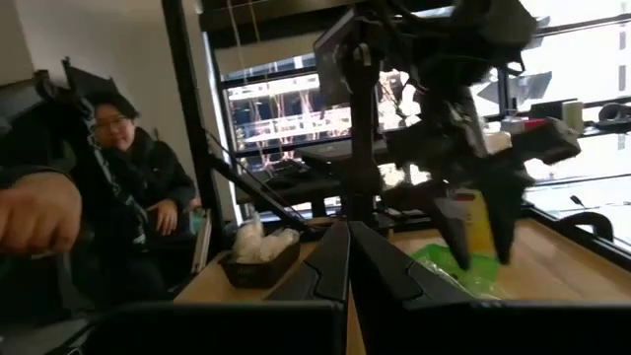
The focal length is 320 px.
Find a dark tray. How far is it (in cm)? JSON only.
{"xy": [248, 275], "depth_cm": 56.9}
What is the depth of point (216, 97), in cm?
340.5
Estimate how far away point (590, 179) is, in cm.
317.8
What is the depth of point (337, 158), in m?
1.067
